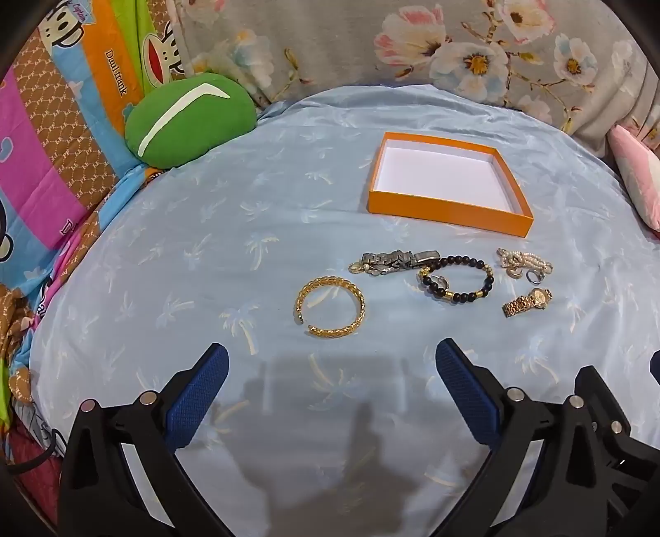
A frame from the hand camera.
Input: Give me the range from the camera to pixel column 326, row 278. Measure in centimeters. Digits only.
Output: 23.4
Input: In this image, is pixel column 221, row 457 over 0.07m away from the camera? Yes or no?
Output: yes
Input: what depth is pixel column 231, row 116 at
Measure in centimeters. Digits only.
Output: 52.5
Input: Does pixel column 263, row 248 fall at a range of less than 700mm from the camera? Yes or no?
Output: yes
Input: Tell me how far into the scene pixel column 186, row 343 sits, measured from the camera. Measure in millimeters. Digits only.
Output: 203
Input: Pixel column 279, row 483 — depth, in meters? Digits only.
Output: 0.124
